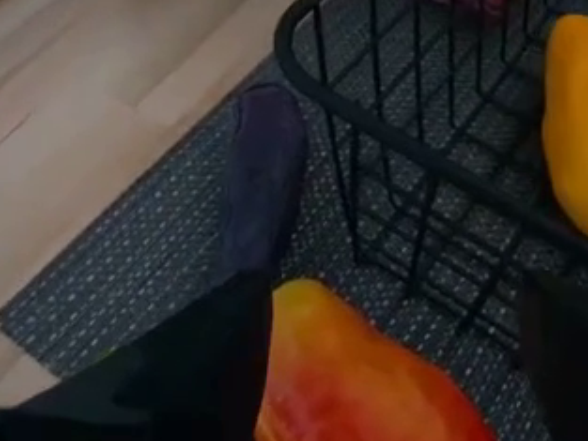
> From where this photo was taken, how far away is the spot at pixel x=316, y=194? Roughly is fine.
28 centimeters
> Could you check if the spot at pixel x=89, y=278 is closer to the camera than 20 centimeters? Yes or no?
no
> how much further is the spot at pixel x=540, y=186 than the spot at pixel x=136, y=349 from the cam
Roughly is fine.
20 centimeters
